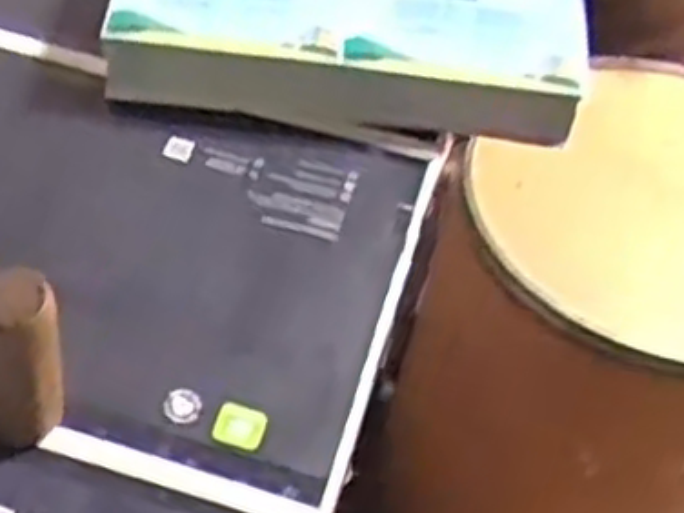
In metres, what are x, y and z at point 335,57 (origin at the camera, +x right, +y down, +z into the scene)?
(-0.006, -0.126, 0.751)

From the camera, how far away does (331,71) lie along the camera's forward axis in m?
0.753

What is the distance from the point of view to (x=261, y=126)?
0.764 metres

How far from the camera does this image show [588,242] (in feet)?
3.723

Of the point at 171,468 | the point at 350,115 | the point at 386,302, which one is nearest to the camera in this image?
the point at 171,468

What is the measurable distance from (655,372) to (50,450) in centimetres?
59.4

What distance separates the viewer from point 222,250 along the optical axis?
712 millimetres

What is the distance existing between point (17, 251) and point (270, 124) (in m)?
0.189

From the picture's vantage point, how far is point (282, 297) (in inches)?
27.84

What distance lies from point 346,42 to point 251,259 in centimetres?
15.3

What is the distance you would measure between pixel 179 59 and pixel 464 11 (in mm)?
193

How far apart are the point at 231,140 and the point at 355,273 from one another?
0.122 m

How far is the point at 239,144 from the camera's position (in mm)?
752

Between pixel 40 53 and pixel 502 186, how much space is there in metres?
0.470

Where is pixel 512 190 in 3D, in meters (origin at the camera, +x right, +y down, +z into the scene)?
(0.152, -0.060, 1.096)

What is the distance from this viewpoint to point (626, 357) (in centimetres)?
100.6

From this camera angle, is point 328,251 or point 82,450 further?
point 328,251

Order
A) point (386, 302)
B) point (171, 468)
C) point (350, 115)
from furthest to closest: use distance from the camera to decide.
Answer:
point (350, 115) > point (386, 302) > point (171, 468)

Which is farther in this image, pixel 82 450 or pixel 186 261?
pixel 186 261

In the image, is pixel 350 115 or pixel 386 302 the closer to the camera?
pixel 386 302

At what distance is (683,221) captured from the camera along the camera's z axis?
1.151m

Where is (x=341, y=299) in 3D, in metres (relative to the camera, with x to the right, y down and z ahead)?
(-0.002, 0.026, 0.709)

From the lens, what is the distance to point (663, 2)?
1.176 metres
